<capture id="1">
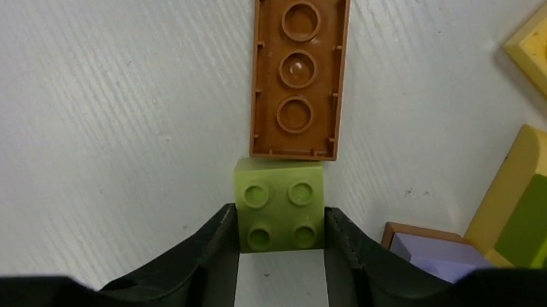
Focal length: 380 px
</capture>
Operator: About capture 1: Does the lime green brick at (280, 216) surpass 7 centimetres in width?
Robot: no
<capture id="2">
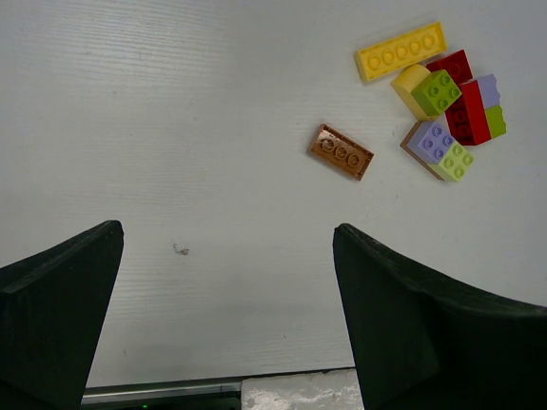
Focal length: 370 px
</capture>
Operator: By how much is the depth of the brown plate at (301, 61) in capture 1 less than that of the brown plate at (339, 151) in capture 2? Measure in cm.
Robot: 24.0
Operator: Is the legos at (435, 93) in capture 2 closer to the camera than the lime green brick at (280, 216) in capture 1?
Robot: no
